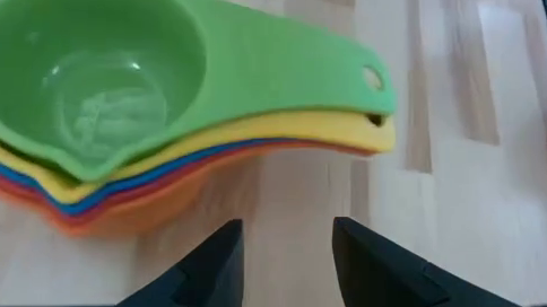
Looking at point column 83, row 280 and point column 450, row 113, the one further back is point column 450, row 113.
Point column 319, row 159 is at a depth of 179 mm.
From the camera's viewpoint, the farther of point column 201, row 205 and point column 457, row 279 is point column 201, row 205.
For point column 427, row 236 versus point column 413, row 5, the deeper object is point column 413, row 5.
